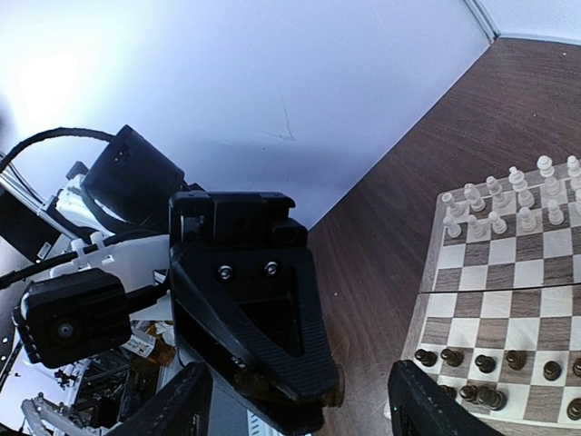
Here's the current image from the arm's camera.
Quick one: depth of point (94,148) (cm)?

55.1 cm.

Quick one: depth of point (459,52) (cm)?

55.8 cm.

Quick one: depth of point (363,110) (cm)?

60.5 cm.

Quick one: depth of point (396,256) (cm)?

41.9 cm.

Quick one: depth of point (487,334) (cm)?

23.1 cm.

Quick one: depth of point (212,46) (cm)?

50.6 cm.

